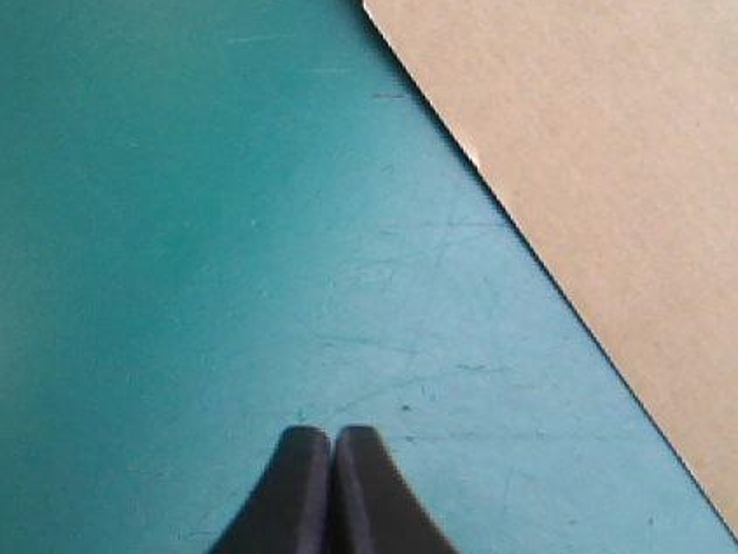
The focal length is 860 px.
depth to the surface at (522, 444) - 23 centimetres
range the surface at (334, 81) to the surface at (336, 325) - 8 centimetres
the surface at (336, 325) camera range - 24 centimetres
